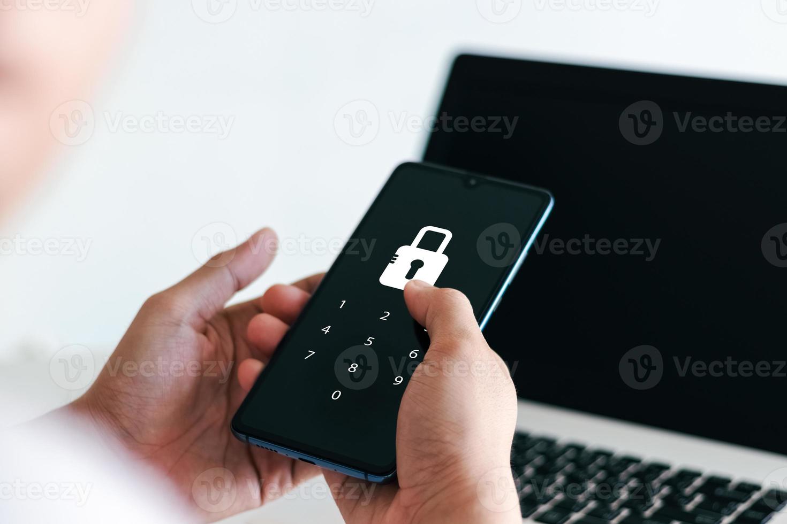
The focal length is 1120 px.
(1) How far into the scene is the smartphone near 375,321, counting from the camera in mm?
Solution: 501
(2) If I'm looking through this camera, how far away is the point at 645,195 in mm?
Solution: 541
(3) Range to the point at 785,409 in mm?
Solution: 509
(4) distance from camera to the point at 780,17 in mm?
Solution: 658
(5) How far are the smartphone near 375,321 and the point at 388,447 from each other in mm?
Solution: 64
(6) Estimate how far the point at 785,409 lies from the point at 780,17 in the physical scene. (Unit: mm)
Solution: 263
